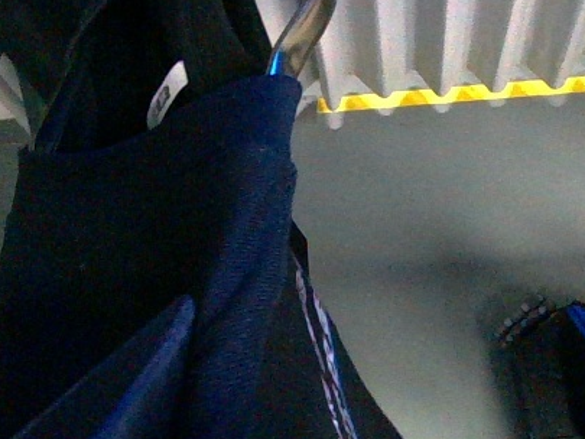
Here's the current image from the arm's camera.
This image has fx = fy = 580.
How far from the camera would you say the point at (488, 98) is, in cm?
Around 163.9 centimetres
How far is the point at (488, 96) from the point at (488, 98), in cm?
Around 0.9 centimetres
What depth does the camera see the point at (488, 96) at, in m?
Around 1.635 metres
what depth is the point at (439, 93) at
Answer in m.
Around 1.607 metres
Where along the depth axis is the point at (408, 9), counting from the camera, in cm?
Around 138.5 centimetres
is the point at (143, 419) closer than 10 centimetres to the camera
Yep
